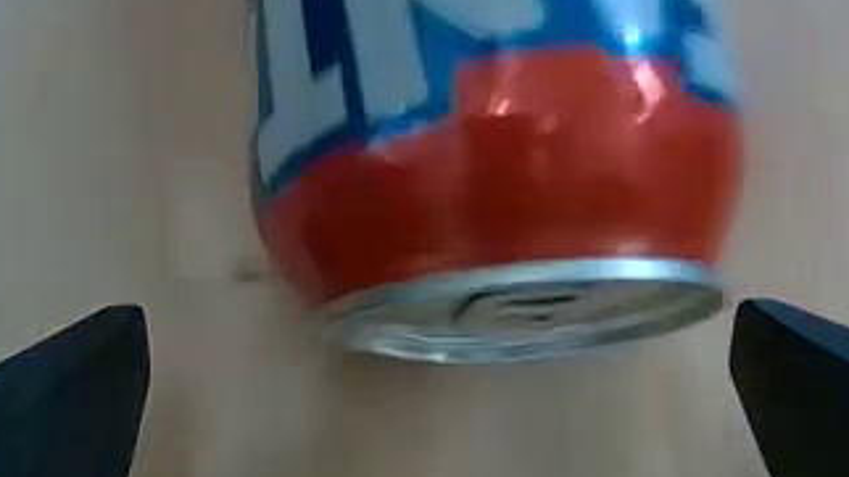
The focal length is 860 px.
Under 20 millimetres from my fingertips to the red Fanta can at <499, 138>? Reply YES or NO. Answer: NO
